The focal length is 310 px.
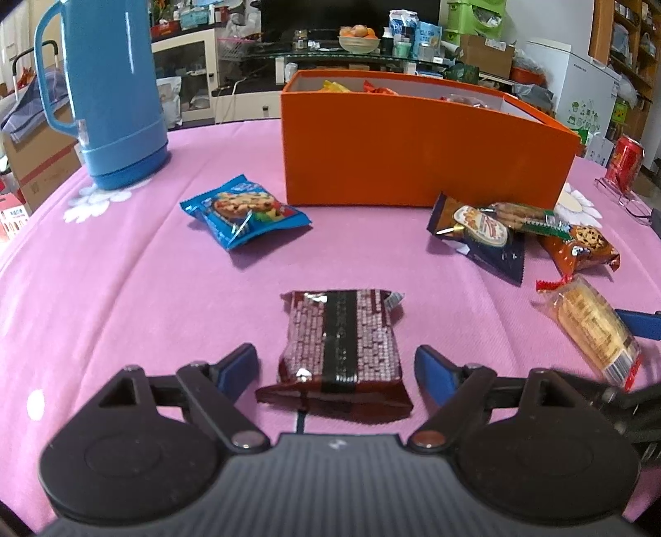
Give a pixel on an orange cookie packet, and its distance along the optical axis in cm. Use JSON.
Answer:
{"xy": [583, 246], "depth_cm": 21.1}

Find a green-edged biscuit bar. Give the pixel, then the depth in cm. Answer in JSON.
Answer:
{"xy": [525, 215], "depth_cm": 22.9}

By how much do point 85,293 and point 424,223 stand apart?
298mm

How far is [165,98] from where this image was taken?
1.275 meters

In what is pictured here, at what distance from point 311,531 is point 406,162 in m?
0.253

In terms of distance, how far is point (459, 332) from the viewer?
178 millimetres

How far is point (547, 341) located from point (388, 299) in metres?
0.119

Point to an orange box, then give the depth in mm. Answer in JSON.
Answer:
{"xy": [422, 153], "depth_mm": 235}

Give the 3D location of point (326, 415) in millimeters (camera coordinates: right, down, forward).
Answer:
(-7, 70, 140)

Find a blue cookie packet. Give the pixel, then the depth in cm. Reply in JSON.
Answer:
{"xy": [244, 217], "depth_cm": 21.8}

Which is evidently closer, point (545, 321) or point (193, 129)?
point (545, 321)

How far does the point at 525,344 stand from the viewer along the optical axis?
17.0 centimetres

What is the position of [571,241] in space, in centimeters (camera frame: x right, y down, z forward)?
(20.7, -2.8, 21.7)

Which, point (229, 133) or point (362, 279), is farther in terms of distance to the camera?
point (229, 133)

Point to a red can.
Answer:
[628, 159]

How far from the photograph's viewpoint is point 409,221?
0.262 meters

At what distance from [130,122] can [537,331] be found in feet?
1.523

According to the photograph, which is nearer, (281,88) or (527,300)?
(527,300)

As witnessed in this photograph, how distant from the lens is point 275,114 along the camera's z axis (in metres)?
1.397

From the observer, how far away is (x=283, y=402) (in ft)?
0.449

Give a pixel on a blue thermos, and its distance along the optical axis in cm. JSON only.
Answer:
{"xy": [112, 91], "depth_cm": 24.0}

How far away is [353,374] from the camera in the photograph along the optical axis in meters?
0.128

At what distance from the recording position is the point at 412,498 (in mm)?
42
